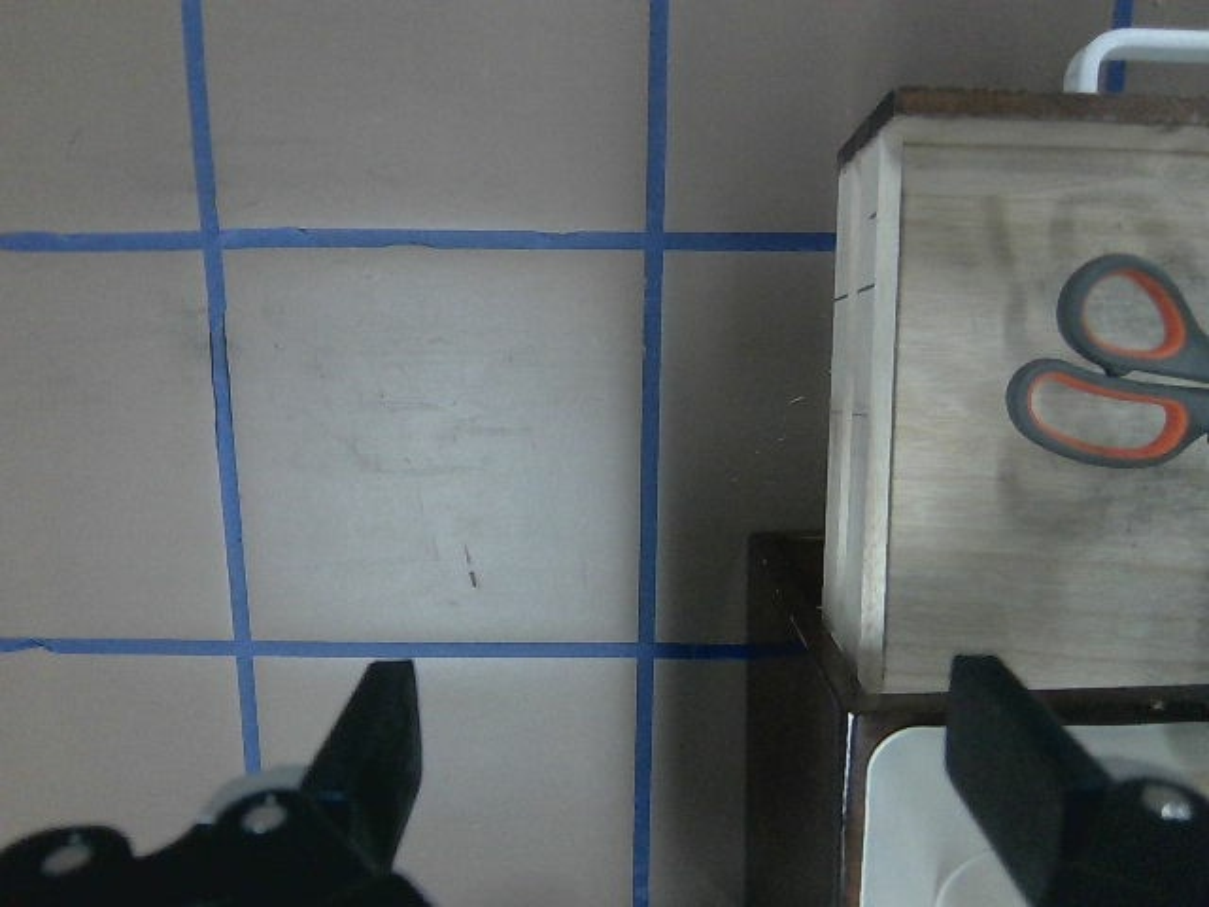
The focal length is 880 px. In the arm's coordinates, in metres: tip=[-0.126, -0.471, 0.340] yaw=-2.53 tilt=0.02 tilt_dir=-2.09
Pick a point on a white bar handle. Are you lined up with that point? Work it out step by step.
White bar handle: pixel (1157, 46)
Going straight down, the gripper lands at: (641, 400)
Offset right in the image ≈ 0.195 m
Offset up in the image ≈ 0.153 m
Image right, in the arm's axes = (cos(yaw), sin(yaw)) = (cos(-2.53), sin(-2.53)) = (-0.819, -0.574)
Image up, in the arm's axes = (-sin(yaw), cos(yaw)) = (0.574, -0.819)
Move = offset right × image right + offset up × image up = 0.195 × (-0.819, -0.574) + 0.153 × (0.574, -0.819) = (-0.072, -0.237) m
New position = tip + move = (-0.126, -0.471) + (-0.072, -0.237) = (-0.198, -0.708) m
Length of the move = √((-0.072)² + (-0.237)²) = 0.248 m
Lined up (within 0.02 m)? 0.248 ≥ 0.02, so no
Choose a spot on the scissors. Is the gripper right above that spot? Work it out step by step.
Scissors: pixel (1181, 354)
Going straight down, the gripper lands at: (641, 400)
Offset right in the image ≈ 0.227 m
Offset up in the image ≈ 0.033 m
Image right, in the arm's axes = (cos(yaw), sin(yaw)) = (cos(-2.53), sin(-2.53)) = (-0.819, -0.574)
Image up, in the arm's axes = (-sin(yaw), cos(yaw)) = (0.574, -0.819)
Move = offset right × image right + offset up × image up = 0.227 × (-0.819, -0.574) + 0.033 × (0.574, -0.819) = (-0.167, -0.157) m
New position = tip + move = (-0.126, -0.471) + (-0.167, -0.157) = (-0.293, -0.628) m
Length of the move = √((-0.167)² + (-0.157)²) = 0.229 m
Lined up (within 0.02 m)? 0.229 ≥ 0.02, so no
